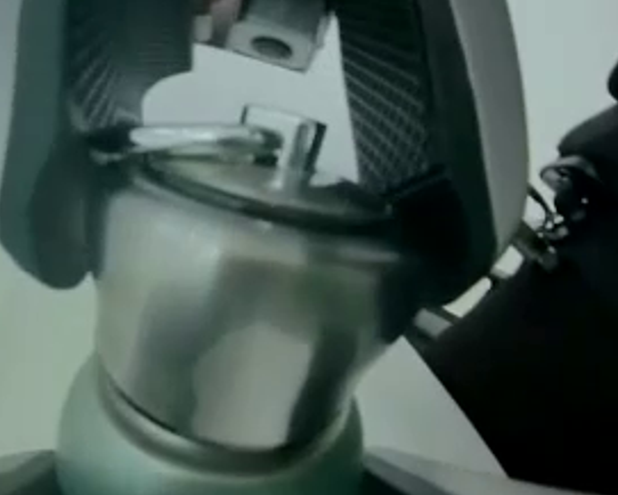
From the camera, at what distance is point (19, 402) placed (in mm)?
117

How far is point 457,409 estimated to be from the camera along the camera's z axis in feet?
0.728

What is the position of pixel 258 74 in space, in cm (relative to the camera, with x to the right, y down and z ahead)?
(-9.1, -37.3, 70.8)

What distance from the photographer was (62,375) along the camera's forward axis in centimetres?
14.4

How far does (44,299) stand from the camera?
19.8 centimetres

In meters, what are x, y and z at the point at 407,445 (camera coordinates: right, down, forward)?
(0.059, 0.107, 0.178)

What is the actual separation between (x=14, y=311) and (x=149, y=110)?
1.948 feet

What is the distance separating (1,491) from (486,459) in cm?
23.5

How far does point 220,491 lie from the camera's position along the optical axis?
1.47 inches

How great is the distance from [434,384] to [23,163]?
10.46 inches

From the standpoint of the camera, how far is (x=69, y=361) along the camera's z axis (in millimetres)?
154

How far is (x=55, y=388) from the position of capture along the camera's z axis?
0.134 metres

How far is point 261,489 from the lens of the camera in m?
0.039

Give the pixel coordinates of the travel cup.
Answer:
(233, 320)
